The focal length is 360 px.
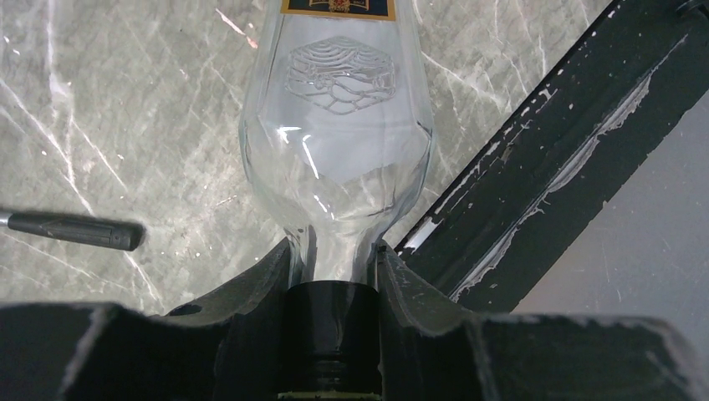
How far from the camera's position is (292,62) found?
12.5 cm

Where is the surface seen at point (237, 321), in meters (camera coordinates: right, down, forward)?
(-0.021, 0.022, 0.066)

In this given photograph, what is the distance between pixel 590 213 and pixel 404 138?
0.893ft

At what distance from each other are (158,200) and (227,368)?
0.796 ft

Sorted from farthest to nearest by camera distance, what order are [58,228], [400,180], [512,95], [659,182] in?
[659,182] → [512,95] → [58,228] → [400,180]

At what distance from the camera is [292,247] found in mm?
127

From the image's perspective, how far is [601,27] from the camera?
0.959ft

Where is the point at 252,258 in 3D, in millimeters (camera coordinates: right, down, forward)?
(-80, 44, 286)

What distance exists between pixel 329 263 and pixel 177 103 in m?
0.204

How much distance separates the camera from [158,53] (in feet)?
0.825

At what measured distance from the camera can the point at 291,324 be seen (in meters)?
0.110

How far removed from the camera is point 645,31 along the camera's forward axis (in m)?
0.297

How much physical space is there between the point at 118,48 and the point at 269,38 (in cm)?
18.6

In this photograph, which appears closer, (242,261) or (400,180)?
(400,180)

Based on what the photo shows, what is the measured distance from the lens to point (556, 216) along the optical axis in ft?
1.022

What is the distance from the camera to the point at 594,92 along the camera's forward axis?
11.81 inches

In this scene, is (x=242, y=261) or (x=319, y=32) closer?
(x=319, y=32)
